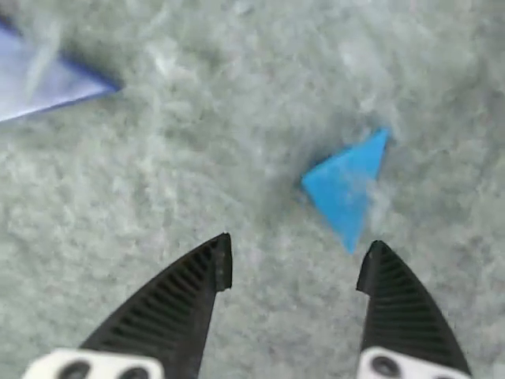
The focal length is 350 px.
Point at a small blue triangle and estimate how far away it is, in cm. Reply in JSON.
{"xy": [347, 185], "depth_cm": 13.1}
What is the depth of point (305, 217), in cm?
14.2
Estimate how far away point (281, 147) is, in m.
0.130
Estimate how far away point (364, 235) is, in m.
0.145
